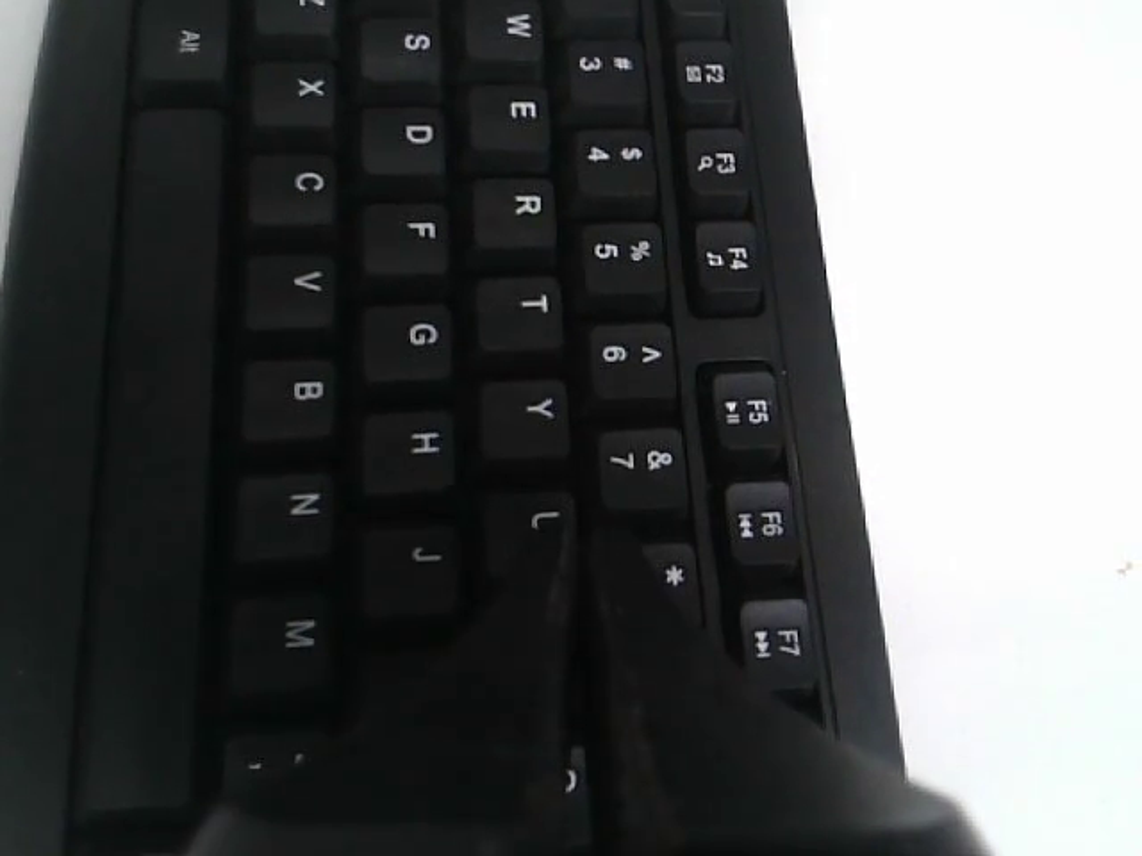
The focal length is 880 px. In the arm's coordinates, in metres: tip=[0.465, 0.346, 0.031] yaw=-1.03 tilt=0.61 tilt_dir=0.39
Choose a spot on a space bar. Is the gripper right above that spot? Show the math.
Space bar: at (145, 605)
Spot straight below the gripper: (565, 635)
Error right in the image ≈ -0.063 m
Error up in the image ≈ 0.004 m
Image right, in the arm's axes = (cos(yaw), sin(yaw)) = (cos(-1.03), sin(-1.03)) = (0.515, -0.857)
Image up, in the arm's axes = (-sin(yaw), cos(yaw)) = (0.857, 0.515)
Move = error right * image right + error up * image up = -0.063 * (0.515, -0.857) + 0.004 * (0.857, 0.515) = (-0.029, 0.056) m
Target = tip + move = (0.465, 0.346) + (-0.029, 0.056) = (0.436, 0.402) m
Length of the move = sqrt((-0.029)^2 + 0.056^2) = 0.063 m
Lined up (within 0.02 m)? 0.063 >= 0.02, so no
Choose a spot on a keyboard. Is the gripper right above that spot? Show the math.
Keyboard: at (395, 289)
Spot straight below the gripper: (565, 635)
Error right in the image ≈ -0.030 m
Error up in the image ≈ 0.057 m
Image right, in the arm's axes = (cos(yaw), sin(yaw)) = (cos(-1.03), sin(-1.03)) = (0.515, -0.857)
Image up, in the arm's axes = (-sin(yaw), cos(yaw)) = (0.857, 0.515)
Move = error right * image right + error up * image up = -0.030 * (0.515, -0.857) + 0.057 * (0.857, 0.515) = (0.033, 0.055) m
Target = tip + move = (0.465, 0.346) + (0.033, 0.055) = (0.498, 0.401) m
Length of the move = sqrt(0.033^2 + 0.055^2) = 0.064 m
Lined up (within 0.02 m)? 0.064 >= 0.02, so no
